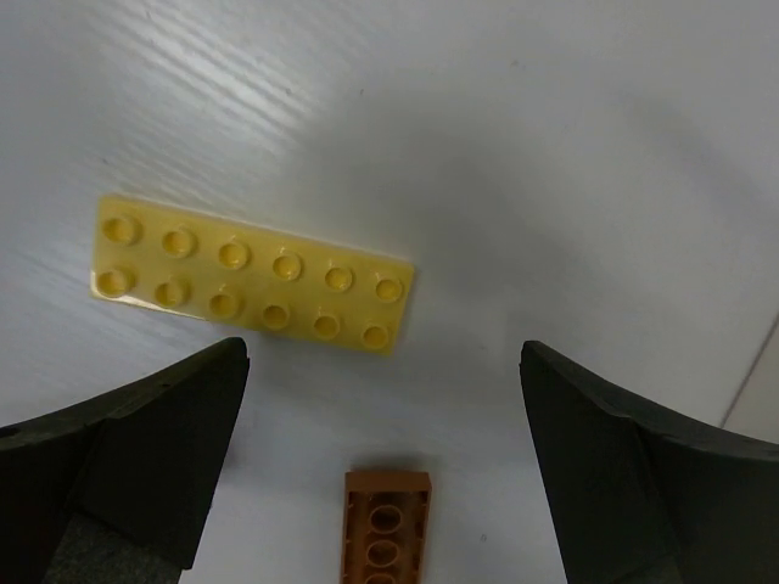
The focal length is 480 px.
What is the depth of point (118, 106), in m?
0.141
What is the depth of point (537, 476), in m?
0.197
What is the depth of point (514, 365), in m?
0.181
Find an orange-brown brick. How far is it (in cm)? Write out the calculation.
Location: (387, 501)
Endpoints: (344, 525), (424, 530)
Apparent size = √((424 − 344)² + (530 − 525)²) = 80 px
Physical size ≈ 3.1 cm
Depth = focal length × physical size ÷ apparent size = 480 × 3.1 ÷ 80 = 18.6 cm
